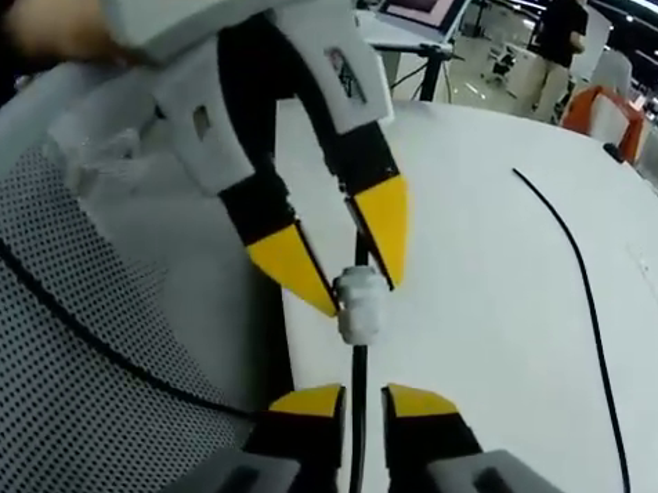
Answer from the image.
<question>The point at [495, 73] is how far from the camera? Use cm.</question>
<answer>The distance between the lens and the point at [495, 73] is 317.1 centimeters.</answer>
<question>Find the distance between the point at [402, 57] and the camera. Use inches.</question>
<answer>The camera is separated from the point at [402, 57] by 66.4 inches.</answer>
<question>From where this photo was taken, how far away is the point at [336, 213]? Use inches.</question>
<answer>In camera coordinates, the point at [336, 213] has a depth of 12.3 inches.</answer>
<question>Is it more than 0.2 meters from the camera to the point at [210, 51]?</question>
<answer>no</answer>
